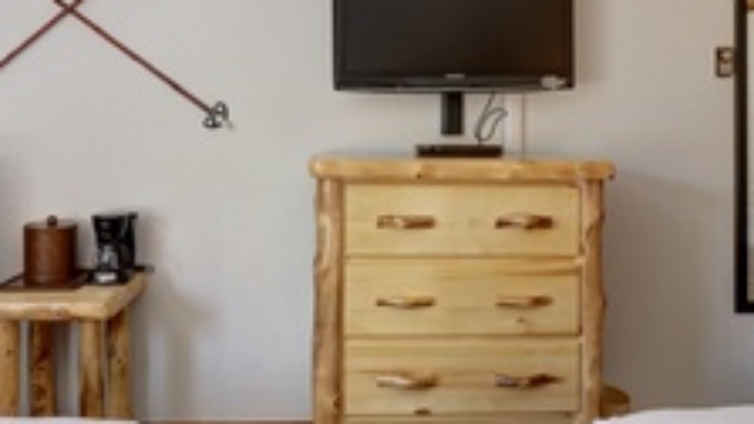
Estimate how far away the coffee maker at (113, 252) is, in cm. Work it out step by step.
Opposite edges: (116, 212), (116, 283)
True size ≈ 25.6 cm
Size in the image = 283 − 212 = 71 px
Focal length ≈ 680 px
Depth = focal length × true size / size in the image = 680 × 25.6 / 71 = 245.2 cm
